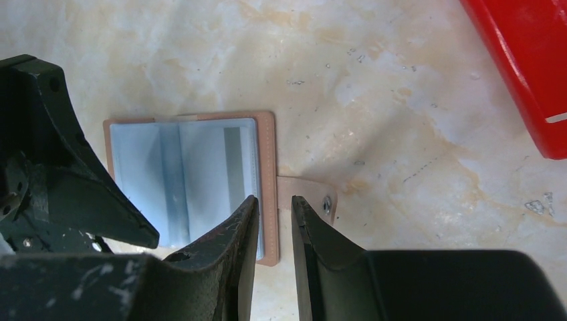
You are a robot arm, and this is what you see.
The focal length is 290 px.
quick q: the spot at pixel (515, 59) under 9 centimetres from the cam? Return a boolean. false
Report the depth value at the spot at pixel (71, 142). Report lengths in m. It's 0.159 metres away.
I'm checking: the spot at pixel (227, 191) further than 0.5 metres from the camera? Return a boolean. false
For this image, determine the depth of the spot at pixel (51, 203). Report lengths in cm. The spot at pixel (51, 203) sits about 17.5 centimetres away.
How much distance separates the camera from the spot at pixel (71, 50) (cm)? About 25.4 centimetres.
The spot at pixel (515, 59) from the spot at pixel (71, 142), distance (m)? The distance is about 0.213 metres.
